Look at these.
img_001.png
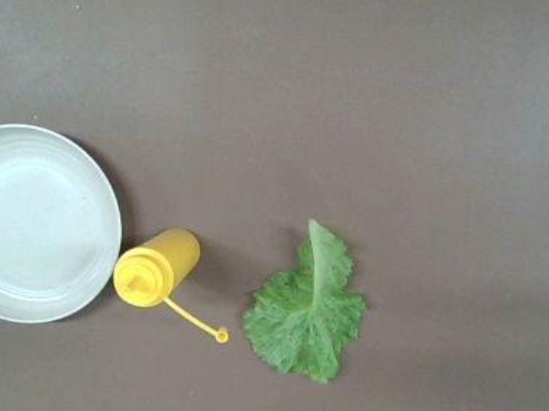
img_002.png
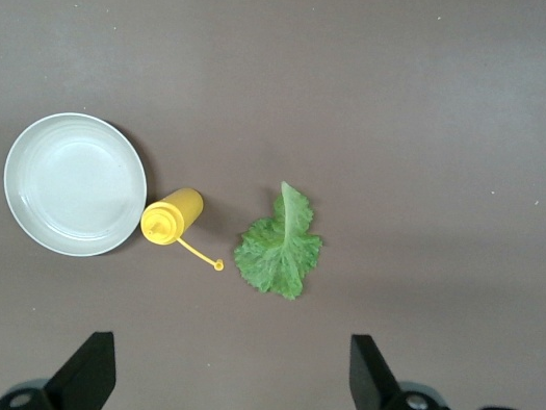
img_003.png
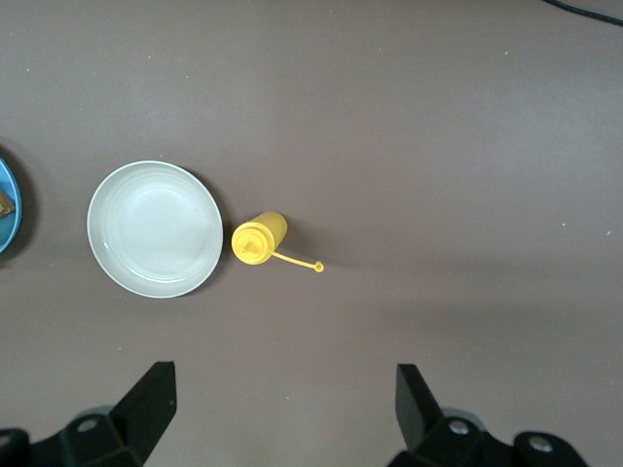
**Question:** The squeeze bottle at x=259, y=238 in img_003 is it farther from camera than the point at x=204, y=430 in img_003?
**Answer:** No

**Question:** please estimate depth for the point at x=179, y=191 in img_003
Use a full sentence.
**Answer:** Judging by eye, the point at x=179, y=191 in img_003 is 54 cm from the camera.

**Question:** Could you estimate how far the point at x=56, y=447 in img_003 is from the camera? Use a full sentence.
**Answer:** The depth at the point at x=56, y=447 in img_003 is 10 cm.

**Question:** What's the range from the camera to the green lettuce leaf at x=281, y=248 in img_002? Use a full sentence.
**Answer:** The camera is separated from the green lettuce leaf at x=281, y=248 in img_002 by 56 cm.

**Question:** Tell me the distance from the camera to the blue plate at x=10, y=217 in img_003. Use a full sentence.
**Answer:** The blue plate at x=10, y=217 in img_003 sits 56 cm from the camera.

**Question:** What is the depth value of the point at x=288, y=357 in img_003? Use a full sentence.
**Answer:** The distance between the lens and the point at x=288, y=357 in img_003 is 58 cm.

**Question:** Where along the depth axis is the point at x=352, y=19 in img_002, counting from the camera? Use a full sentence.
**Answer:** The distance between the lens and the point at x=352, y=19 in img_002 is 53 cm.

